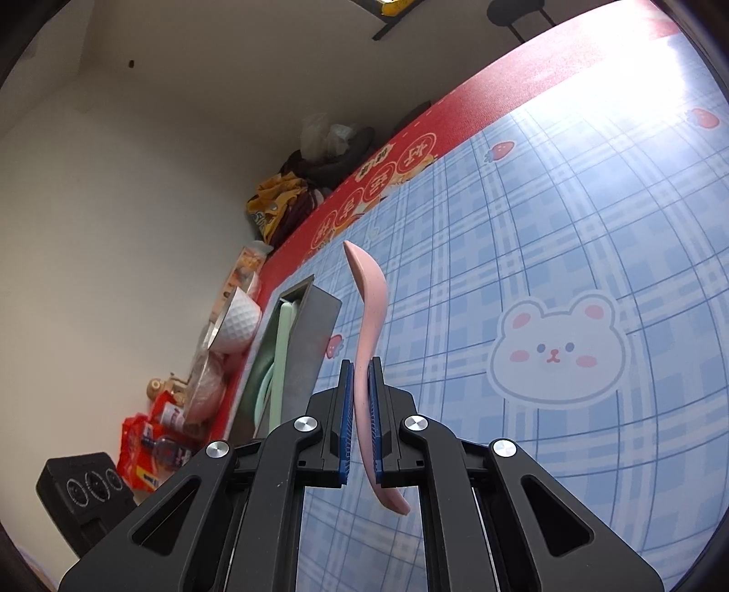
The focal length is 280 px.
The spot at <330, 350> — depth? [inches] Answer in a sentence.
The spot at <330, 350> has a depth from the camera of 10.0 inches.
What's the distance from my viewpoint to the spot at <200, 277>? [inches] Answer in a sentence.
The spot at <200, 277> appears at a camera distance of 34.3 inches.
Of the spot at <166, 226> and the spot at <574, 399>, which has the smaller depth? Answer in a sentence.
Of the spot at <166, 226> and the spot at <574, 399>, the one in front from the camera's view is the spot at <574, 399>.
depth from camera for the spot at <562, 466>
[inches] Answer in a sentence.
In this image, the depth of the spot at <562, 466> is roughly 2.8 inches.
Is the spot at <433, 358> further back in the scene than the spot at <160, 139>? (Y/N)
N
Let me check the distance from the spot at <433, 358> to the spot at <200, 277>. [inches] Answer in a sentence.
The segment joining the spot at <433, 358> and the spot at <200, 277> has a length of 37.0 inches.
